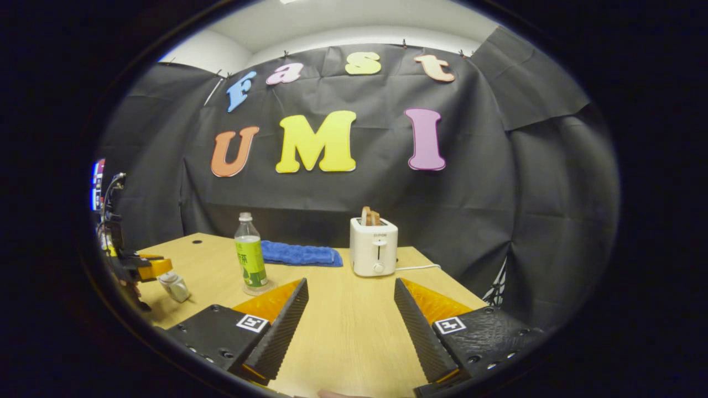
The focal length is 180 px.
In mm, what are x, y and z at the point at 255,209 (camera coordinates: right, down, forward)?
(-459, 33, 721)

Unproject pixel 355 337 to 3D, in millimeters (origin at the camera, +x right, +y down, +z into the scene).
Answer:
(0, 261, 219)

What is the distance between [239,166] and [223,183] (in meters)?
0.144

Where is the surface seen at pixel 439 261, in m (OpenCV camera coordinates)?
(0.354, 0.283, 0.656)

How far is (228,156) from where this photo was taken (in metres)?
0.755

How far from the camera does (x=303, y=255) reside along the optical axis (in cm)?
56.5

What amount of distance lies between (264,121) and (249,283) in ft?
2.779

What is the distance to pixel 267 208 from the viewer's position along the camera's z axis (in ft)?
2.343

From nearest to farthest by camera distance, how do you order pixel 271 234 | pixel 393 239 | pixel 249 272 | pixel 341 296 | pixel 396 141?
pixel 249 272
pixel 341 296
pixel 393 239
pixel 396 141
pixel 271 234

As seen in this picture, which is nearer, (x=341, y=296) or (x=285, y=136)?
(x=341, y=296)

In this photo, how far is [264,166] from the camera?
0.728 metres

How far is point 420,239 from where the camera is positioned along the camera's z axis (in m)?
0.685

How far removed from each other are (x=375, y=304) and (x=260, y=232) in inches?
25.15

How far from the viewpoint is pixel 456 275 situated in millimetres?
630

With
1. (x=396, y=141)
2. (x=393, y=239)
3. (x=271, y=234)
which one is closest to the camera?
(x=393, y=239)

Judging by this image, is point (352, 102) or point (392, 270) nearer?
point (392, 270)

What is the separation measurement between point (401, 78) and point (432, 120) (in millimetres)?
346

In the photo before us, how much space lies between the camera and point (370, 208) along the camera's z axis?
0.680 meters

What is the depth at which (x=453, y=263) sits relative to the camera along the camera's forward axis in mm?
635

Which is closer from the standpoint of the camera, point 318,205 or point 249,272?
point 249,272

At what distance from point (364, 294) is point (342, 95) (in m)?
0.891

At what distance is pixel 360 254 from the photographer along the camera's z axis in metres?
0.460

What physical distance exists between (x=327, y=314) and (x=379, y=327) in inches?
4.24
